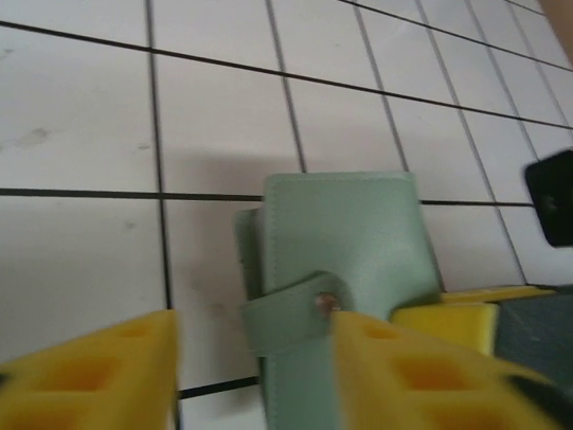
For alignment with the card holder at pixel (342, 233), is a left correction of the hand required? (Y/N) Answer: N
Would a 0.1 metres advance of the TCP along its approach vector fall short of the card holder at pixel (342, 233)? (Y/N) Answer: N
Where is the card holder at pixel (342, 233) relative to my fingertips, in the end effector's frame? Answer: right by 0.035 metres, down by 0.021 metres, forward by 0.070 metres
